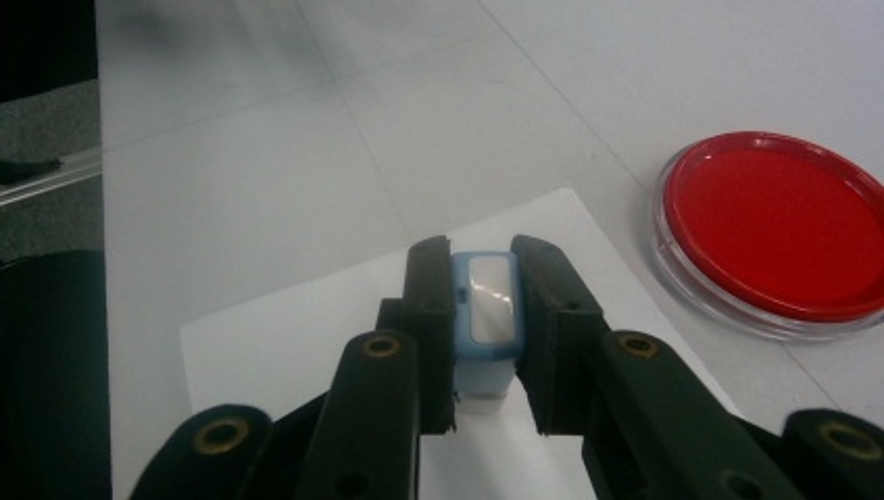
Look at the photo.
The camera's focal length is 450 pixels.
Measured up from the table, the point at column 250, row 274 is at 0 cm.
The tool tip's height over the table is 4 cm.
